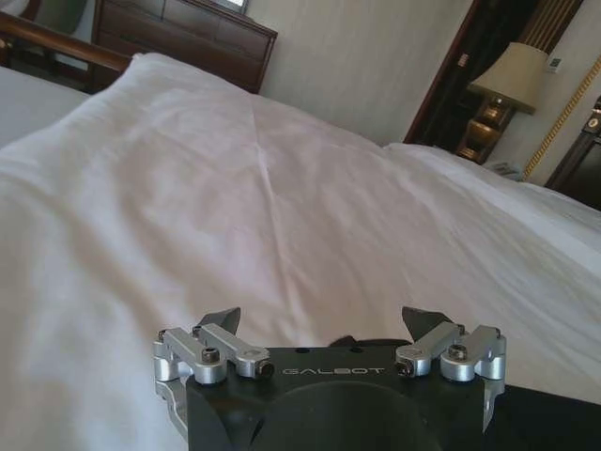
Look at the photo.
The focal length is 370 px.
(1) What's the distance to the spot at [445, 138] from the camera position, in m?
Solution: Around 3.572 metres.
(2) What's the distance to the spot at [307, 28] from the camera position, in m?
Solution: Around 3.059 metres.
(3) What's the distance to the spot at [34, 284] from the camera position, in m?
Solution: Around 0.231 metres.
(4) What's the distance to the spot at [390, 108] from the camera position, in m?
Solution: Around 3.525 metres.
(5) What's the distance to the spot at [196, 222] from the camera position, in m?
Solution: Around 0.372 metres.
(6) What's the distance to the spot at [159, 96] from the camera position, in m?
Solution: Around 0.797 metres.
